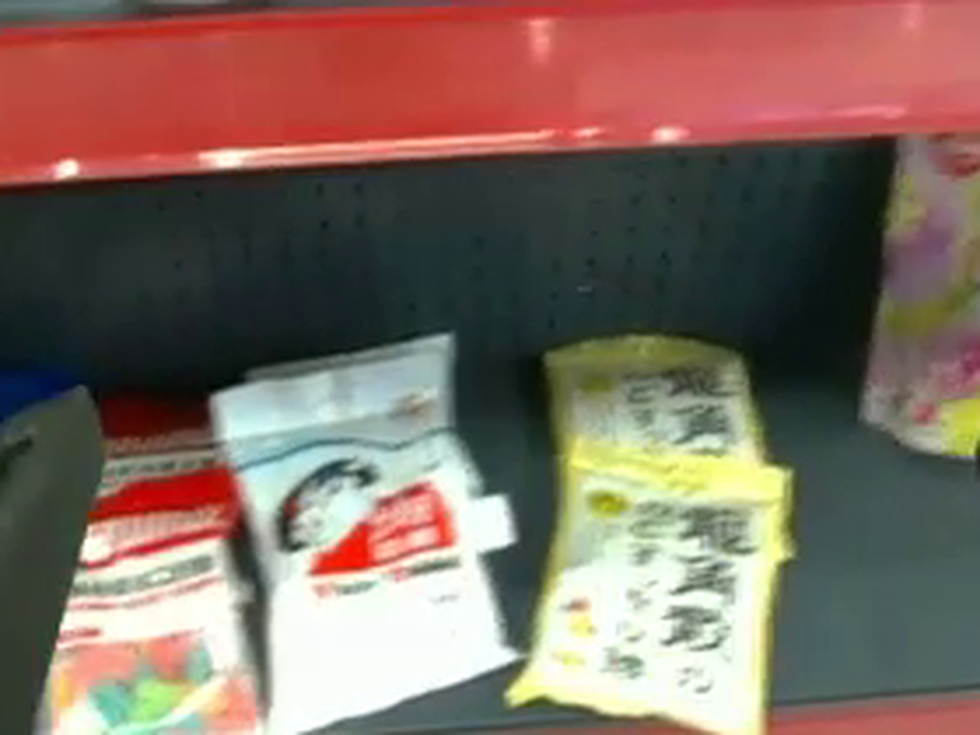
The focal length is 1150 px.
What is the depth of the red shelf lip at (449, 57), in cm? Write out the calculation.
Physical size ≈ 3.9 cm
Opposite edges: (446, 4), (455, 154)
Size in the image = √((455 - 446)² + (154 - 4)²) = 150 px
Depth = focal length × physical size / size in the image = 1150 × 3.9 / 150 = 29.9 cm
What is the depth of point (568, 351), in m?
0.80
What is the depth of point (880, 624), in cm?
66.8
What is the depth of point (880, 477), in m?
0.74
